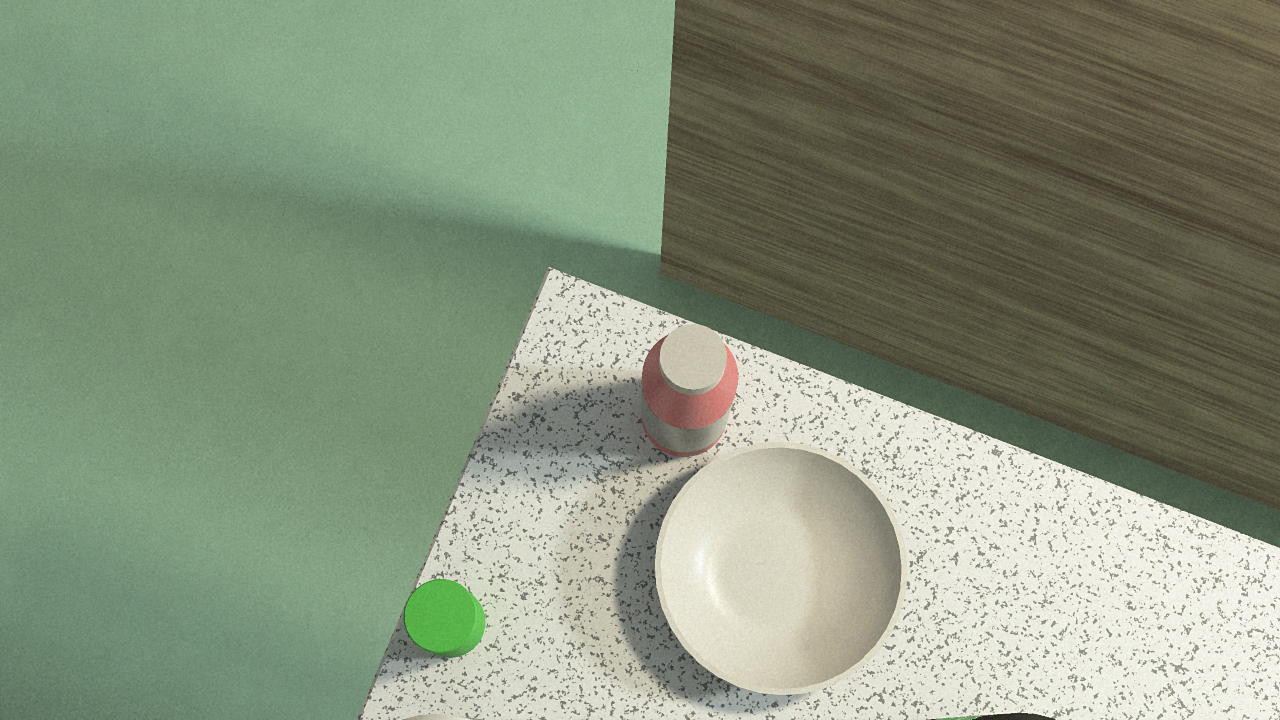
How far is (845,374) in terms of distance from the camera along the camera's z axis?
1.662 metres

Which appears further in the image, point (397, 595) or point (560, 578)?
point (397, 595)

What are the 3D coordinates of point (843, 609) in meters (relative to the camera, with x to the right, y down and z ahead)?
(0.104, 0.127, 0.854)

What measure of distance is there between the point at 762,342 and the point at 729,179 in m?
0.356

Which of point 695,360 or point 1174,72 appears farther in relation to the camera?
point 1174,72

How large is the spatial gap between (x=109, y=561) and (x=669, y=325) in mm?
922

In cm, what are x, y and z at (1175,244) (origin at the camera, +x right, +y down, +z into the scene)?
(35.9, -7.7, 112.3)

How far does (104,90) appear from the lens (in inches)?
67.92

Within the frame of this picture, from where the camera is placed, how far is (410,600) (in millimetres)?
811

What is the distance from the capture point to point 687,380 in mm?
747

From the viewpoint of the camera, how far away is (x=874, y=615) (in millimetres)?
841

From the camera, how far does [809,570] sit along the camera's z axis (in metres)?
0.860

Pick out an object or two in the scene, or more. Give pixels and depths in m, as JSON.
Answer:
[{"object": "bottle", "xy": [687, 390], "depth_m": 0.750}]

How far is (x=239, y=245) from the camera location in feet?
5.542

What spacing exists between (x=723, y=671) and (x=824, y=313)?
0.805 m

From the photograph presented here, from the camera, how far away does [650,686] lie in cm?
85.1

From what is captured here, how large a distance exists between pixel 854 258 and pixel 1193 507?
48.3 centimetres
